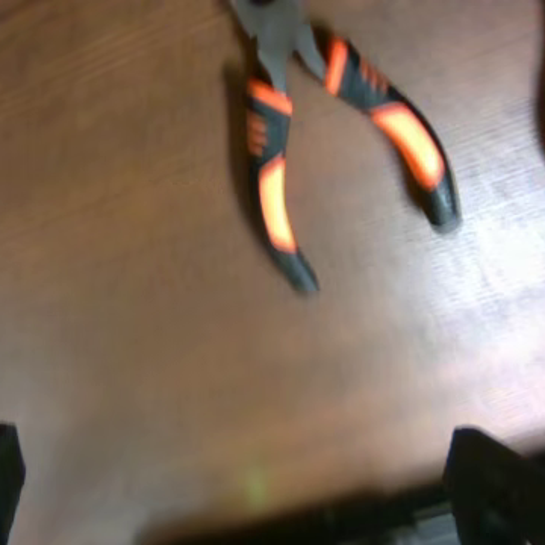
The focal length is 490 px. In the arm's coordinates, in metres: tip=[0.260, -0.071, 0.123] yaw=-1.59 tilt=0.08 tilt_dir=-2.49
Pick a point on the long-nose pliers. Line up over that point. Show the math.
Long-nose pliers: at (326, 65)
Spot straight below the gripper: (219, 206)
Gap right in the image ≈ 0.038 m
Gap up in the image ≈ 0.058 m
Image right, in the arm's axes = (cos(yaw), sin(yaw)) = (cos(-1.59), sin(-1.59)) = (-0.019, -1.000)
Image up, in the arm's axes = (-sin(yaw), cos(yaw)) = (1.000, -0.019)
Move = gap right × image right + gap up × image up = 0.038 × (-0.019, -1.000) + 0.058 × (1.000, -0.019) = (0.057, -0.039) m
New position = tip + move = (0.260, -0.071) + (0.057, -0.039) = (0.317, -0.110) m
Length of the move = √(0.057² + (-0.039)²) = 0.069 m
Lined up before moving (within 0.02 m)? 0.069 ≥ 0.02, so no
